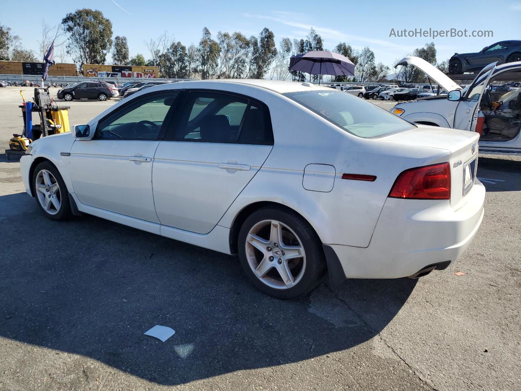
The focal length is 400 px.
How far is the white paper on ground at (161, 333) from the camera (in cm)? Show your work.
Edge pixels: (143, 333), (175, 332)
True size ≈ 21.3 cm
Apparent size = √((175 − 143)² + (333 − 332)²) = 32 px
Distance from the camera = focal length × true size / apparent size = 400 × 21.3 / 32 = 266.2 cm
